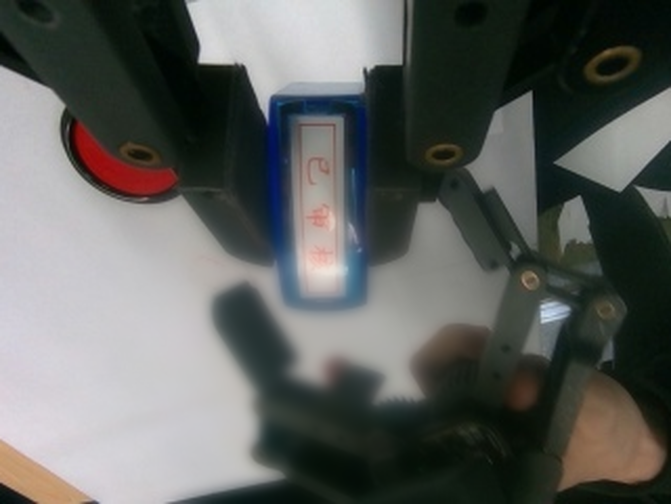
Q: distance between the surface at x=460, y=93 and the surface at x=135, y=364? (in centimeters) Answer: 38.5
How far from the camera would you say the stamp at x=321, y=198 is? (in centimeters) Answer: 8.8
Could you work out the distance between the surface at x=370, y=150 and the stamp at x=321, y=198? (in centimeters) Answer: 1.6
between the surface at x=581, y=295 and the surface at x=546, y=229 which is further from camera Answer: surface at x=546, y=229
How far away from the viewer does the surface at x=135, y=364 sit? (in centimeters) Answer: 37.9
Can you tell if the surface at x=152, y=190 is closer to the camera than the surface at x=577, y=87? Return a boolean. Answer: False
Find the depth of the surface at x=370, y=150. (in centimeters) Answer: 7.6
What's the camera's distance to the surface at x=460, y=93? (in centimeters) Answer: 5.7
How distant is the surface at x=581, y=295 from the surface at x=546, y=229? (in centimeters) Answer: 105.1
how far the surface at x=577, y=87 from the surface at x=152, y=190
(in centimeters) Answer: 24.7
